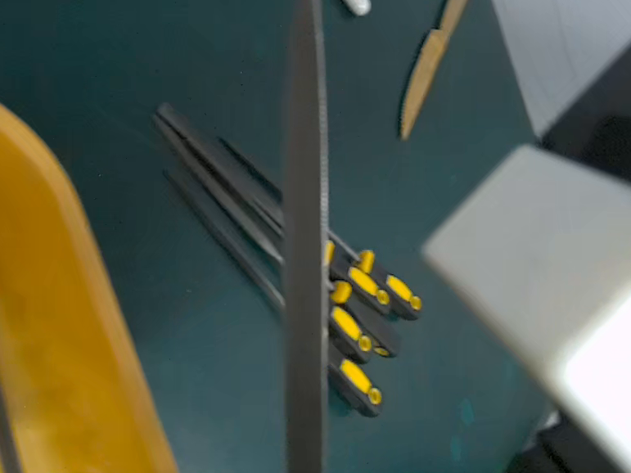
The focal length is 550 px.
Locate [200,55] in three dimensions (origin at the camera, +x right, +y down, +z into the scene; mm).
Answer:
(-60, -90, 285)

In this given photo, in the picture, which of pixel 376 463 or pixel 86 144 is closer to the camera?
pixel 86 144

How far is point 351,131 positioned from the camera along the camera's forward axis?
0.362 metres

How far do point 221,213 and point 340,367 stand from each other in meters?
0.102

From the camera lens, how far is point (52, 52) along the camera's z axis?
230 millimetres

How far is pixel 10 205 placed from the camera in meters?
0.168

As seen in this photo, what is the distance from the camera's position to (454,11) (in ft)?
1.611

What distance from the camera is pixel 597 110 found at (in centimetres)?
7.4

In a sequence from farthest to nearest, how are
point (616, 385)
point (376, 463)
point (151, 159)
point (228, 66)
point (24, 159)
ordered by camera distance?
1. point (376, 463)
2. point (228, 66)
3. point (151, 159)
4. point (24, 159)
5. point (616, 385)

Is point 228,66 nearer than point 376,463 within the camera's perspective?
Yes

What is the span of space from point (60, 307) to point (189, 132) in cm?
12.2

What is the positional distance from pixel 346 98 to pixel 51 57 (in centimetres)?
19.0

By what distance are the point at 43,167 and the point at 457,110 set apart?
1.265 ft

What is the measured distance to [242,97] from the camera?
0.300m

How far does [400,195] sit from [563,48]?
31.5 centimetres

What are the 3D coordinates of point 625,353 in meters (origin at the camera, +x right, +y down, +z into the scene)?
(0.030, 0.010, 0.054)

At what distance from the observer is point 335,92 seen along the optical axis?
0.357 metres

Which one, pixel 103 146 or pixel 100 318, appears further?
pixel 103 146

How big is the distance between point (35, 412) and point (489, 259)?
0.181 meters

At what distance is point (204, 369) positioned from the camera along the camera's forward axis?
0.252 m

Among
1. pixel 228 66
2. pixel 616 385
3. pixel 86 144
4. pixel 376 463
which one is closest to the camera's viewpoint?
pixel 616 385

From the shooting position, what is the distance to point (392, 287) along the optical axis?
1.153 ft

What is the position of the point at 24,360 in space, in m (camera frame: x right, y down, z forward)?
(-0.101, 0.040, 0.193)
